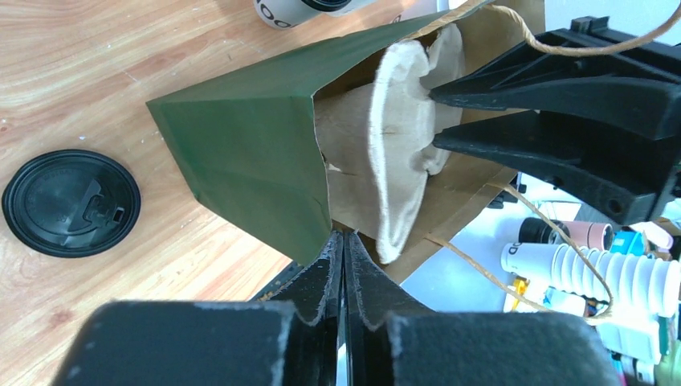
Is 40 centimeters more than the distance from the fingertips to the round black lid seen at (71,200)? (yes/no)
Yes.

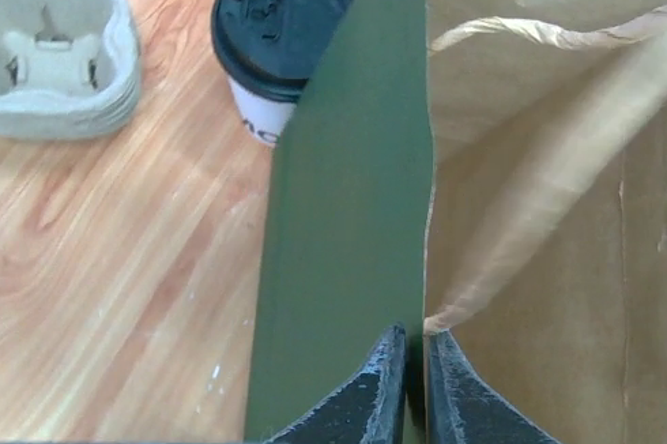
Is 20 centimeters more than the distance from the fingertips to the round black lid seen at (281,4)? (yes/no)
No.

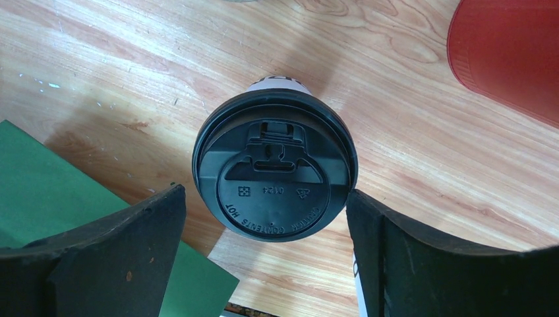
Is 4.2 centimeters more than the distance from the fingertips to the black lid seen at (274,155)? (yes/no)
Yes.

